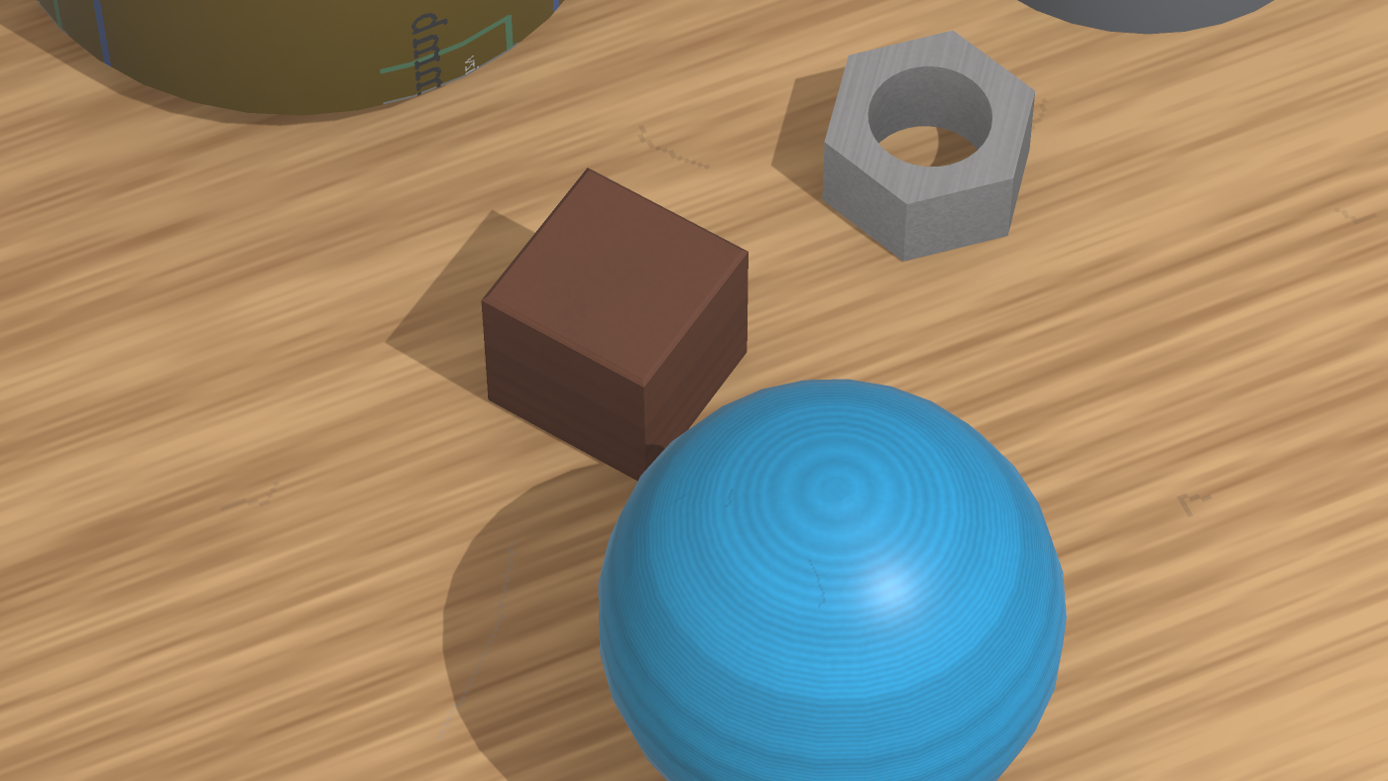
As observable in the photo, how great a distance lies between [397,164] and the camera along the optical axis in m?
0.654

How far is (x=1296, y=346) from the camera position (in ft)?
2.091

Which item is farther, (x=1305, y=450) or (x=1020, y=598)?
(x=1305, y=450)

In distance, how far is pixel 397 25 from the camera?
63.8 cm

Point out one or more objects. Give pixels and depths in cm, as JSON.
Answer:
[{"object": "nut", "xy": [930, 97], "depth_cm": 65.2}, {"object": "block", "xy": [616, 324], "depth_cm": 61.0}]

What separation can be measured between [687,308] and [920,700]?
76 millimetres

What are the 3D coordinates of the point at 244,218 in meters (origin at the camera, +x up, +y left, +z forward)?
(0.023, 0.061, 0.649)

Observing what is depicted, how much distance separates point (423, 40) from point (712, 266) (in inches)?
2.25

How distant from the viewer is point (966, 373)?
0.635 m

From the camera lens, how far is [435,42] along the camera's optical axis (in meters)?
0.645

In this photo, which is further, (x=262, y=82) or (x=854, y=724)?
(x=262, y=82)

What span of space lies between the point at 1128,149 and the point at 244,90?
120 millimetres

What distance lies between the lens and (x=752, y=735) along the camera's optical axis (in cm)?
55.9

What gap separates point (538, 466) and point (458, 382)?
0.056ft

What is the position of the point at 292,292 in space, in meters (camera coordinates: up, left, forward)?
(0.013, 0.054, 0.642)

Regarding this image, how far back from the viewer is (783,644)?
21.84 inches

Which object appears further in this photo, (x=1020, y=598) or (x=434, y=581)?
(x=434, y=581)

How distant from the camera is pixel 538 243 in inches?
24.27
